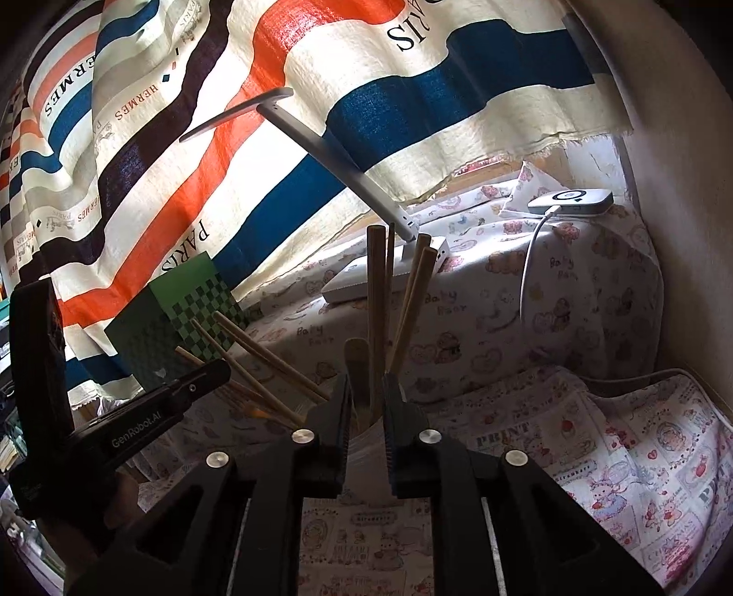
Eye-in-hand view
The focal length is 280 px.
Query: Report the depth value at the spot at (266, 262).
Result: 15.0 inches or so.
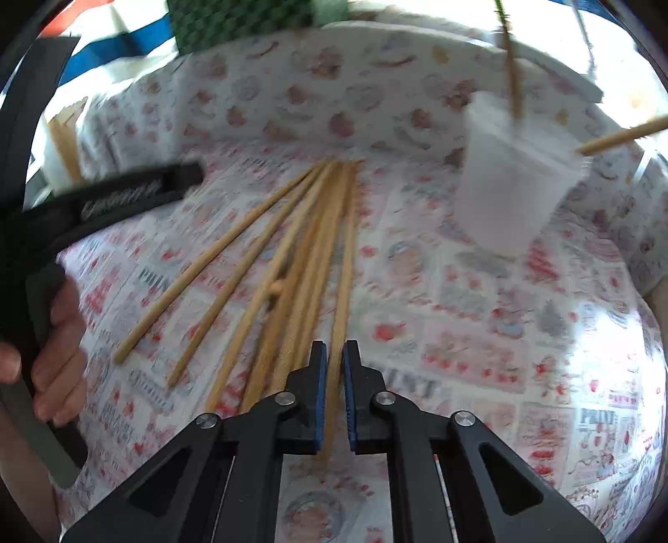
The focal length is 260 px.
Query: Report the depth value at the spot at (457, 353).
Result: 5.1 inches or so.
